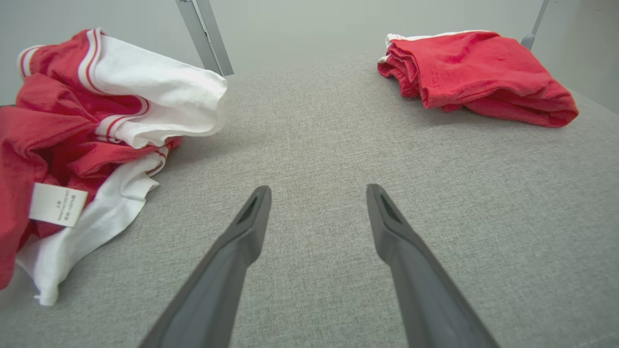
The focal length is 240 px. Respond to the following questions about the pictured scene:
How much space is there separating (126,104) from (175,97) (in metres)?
0.050

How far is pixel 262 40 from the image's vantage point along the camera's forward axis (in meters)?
0.667

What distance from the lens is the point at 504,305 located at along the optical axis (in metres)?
0.129

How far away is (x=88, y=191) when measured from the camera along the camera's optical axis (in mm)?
173

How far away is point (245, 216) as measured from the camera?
0.293 feet

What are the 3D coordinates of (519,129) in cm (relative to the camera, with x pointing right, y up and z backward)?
(19.6, 4.0, -21.6)

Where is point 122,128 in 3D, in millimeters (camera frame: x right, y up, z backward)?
(-153, 37, -192)

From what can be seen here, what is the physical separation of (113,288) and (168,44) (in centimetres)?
69.3

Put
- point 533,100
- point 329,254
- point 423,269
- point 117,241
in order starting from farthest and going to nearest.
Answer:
point 533,100
point 117,241
point 329,254
point 423,269

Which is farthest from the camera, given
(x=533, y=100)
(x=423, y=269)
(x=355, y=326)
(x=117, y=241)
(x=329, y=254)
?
(x=533, y=100)

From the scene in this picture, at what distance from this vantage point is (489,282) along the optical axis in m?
0.137

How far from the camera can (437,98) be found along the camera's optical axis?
0.677ft

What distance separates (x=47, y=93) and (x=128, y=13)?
0.597m

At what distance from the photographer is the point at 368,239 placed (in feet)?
0.530

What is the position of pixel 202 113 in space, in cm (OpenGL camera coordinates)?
(-9.1, 5.0, -20.2)

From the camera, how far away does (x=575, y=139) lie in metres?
0.201

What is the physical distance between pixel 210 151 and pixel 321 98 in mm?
144

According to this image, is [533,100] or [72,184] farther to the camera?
[533,100]

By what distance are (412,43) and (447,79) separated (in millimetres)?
86

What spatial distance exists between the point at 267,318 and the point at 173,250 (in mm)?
87

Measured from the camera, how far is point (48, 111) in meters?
0.165

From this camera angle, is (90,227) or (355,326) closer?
(355,326)

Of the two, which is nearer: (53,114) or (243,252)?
(243,252)
